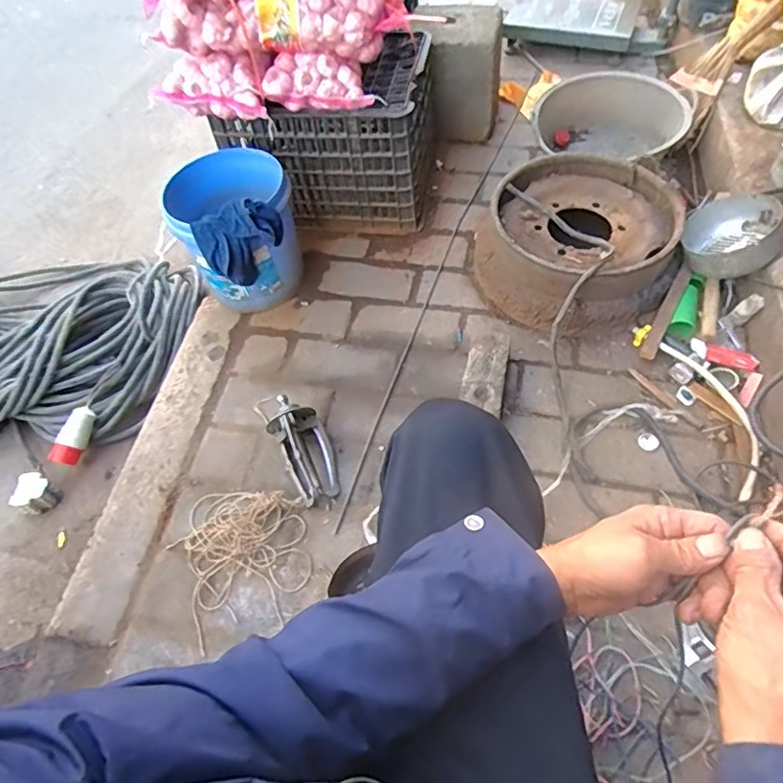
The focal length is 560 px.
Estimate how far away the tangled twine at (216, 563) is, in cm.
98.0
